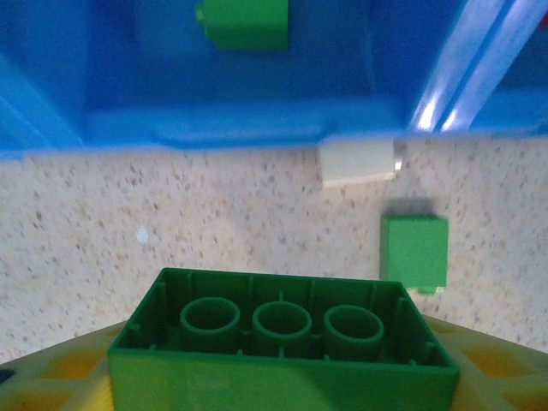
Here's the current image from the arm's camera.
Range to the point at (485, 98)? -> About 11.4 centimetres.
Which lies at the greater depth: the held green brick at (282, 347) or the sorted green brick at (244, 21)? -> The sorted green brick.
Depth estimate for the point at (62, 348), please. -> About 7.1 centimetres.
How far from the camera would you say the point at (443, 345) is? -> About 7.0 centimetres.
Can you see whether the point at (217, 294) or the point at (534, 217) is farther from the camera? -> The point at (534, 217).
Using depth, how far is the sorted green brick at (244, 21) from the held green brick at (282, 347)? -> About 14.0 centimetres.
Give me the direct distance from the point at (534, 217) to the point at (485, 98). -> About 11.2 centimetres.
